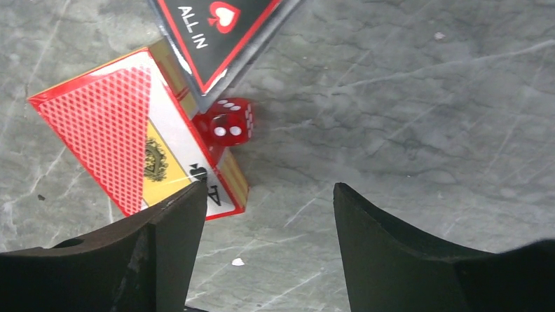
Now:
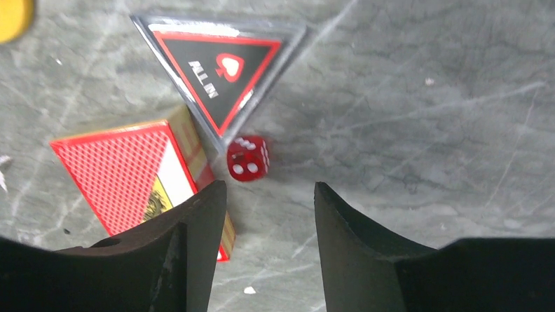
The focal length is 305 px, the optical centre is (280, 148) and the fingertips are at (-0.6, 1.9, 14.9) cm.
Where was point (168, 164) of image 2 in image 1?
[158, 103]
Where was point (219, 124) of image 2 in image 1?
[205, 80]
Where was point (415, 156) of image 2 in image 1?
[418, 119]
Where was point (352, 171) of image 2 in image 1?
[352, 133]
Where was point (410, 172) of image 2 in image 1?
[412, 136]
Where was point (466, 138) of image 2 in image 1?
[471, 100]
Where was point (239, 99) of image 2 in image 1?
[230, 54]
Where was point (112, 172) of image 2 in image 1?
[98, 123]
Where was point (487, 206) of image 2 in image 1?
[485, 174]
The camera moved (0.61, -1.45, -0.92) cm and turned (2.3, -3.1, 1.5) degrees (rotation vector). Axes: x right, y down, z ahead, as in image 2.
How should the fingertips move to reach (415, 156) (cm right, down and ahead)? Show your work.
Match in image 1: (418, 119)
Lens distortion: small
With the camera's turn undone = (418, 119) rotated by (-2.3, 3.1, -1.5) degrees = (437, 127)
Parallax in y = 127 - 156 = -29 px
Pixels from centre = 127 - 148 = -21 px
Depth = (focal length * move down - pixels from centre * move ahead) / parallax = (305 * (-1.45) - (-21) * (-0.92)) / (-29) = (-442.25 - 19.32) / (-29) = -461.57 / (-29) = 15.9 cm
Right of the camera = (x - centre x) * depth / focal length = (415 - 280) * 15.9 / 305 = 7.0 cm
Down from the camera = (y - centre y) * depth / focal length = (156 - 148) * 15.9 / 305 = 0.4 cm
From the fingertips = (right, down, depth) - fingertips = (7.0, 0.4, 15.9) - (-0.6, 1.9, 14.9) = (7.6, -1.5, 1.0) cm
If I closed now, would that point be between the fingertips? no
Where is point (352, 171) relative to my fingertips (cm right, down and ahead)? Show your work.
Match in image 1: (352, 133)
Lens distortion: small
With the camera's turn undone = (352, 133) rotated by (-2.3, 3.1, -1.5) degrees = (369, 143)
Parallax in y = 143 - 171 = -28 px
Pixels from centre = 143 - 148 = -5 px
Depth = (focal length * move down - pixels from centre * move ahead) / parallax = (305 * (-1.45) - (-5) * (-0.92)) / (-28) = (-442.25 - 4.6) / (-28) = -446.85 / (-28) = 16.0 cm
Right of the camera = (x - centre x) * depth / focal length = (352 - 280) * 16.0 / 305 = 3.8 cm
Down from the camera = (y - centre y) * depth / focal length = (171 - 148) * 16.0 / 305 = 1.2 cm
From the fingertips = (right, down, depth) - fingertips = (3.8, 1.2, 16.0) - (-0.6, 1.9, 14.9) = (4.4, -0.7, 1.1) cm
If I closed now, would that point be between the fingertips? maybe
